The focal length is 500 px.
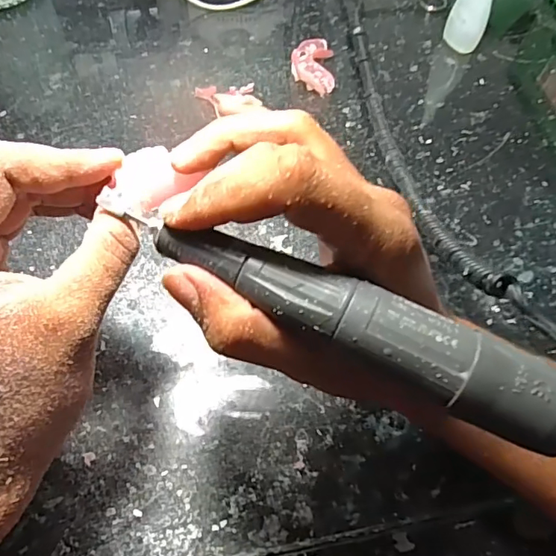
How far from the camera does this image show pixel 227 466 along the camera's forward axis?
257 mm

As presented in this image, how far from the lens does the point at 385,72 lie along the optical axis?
0.430 m

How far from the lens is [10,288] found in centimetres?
17.0

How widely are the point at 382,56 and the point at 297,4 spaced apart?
102 millimetres

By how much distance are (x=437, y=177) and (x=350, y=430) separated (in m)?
0.198

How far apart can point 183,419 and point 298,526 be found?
7.7 centimetres

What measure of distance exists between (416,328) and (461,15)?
14.57 inches

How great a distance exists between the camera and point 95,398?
0.879ft

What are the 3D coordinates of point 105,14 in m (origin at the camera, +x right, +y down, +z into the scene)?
(-0.160, -0.244, 0.449)

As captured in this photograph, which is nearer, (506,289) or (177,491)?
(506,289)

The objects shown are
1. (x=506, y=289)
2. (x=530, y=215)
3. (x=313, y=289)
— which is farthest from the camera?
(x=530, y=215)

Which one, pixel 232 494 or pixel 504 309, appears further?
pixel 504 309

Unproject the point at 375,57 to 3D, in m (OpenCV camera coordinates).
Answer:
(0.081, -0.188, 0.441)

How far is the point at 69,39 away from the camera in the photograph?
1.404 ft

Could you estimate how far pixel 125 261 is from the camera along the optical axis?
0.185 metres

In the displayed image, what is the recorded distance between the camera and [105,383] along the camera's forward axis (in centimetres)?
27.2

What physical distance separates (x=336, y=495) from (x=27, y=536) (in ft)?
0.500

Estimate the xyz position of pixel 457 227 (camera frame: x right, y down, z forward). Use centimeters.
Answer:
(11.8, -3.4, 35.2)

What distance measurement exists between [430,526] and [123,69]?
39.2cm

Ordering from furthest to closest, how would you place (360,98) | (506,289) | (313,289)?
(360,98), (506,289), (313,289)

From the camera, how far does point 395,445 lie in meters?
0.271

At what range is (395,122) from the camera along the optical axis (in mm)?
398

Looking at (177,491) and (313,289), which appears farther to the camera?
(177,491)
